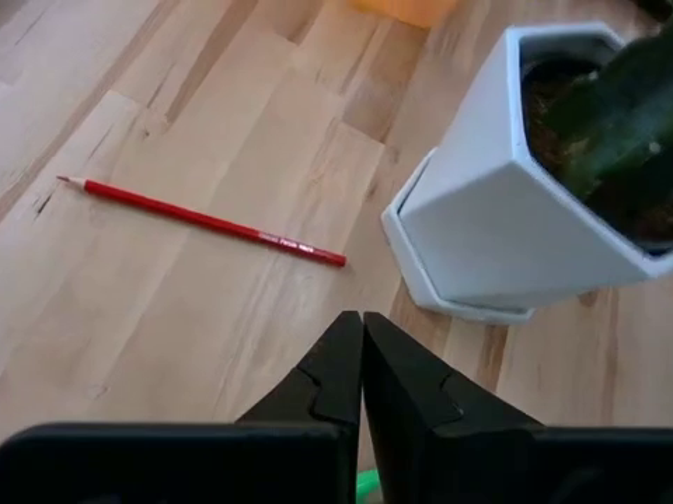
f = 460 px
depth reading for pixel (x=27, y=216): 23.9 centimeters
pixel (x=467, y=41) farther than pixel (x=185, y=175) by: 14.0 centimeters
depth to the red pencil seen at (x=201, y=221): 26.9 centimeters
